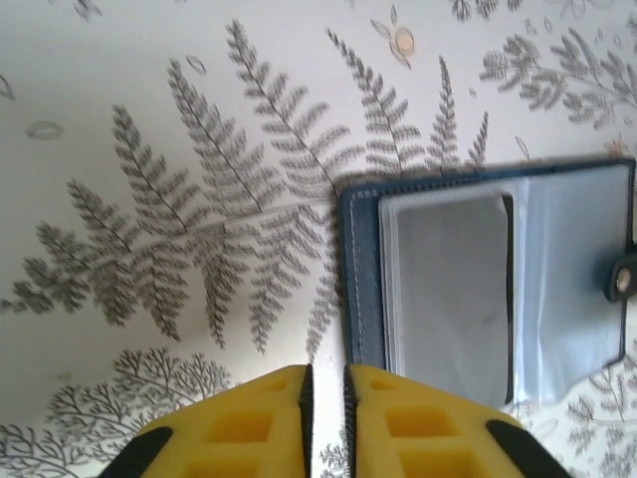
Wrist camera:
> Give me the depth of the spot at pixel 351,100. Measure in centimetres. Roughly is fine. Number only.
12
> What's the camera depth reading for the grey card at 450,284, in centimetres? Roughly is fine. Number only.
14
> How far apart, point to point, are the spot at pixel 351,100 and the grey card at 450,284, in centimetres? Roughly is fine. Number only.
7
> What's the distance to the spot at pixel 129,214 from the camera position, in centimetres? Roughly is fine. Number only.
10
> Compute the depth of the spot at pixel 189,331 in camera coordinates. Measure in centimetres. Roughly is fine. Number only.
11
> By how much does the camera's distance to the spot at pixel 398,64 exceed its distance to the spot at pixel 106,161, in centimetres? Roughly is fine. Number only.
3
